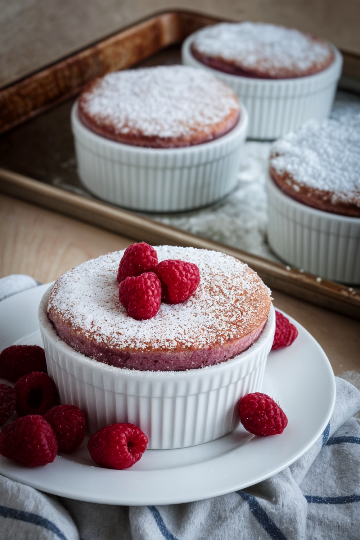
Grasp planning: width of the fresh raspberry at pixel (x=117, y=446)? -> 22 mm
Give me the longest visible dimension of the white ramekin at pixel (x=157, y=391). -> 80 mm
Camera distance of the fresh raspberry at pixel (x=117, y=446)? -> 325 mm
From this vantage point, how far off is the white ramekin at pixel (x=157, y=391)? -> 331 mm
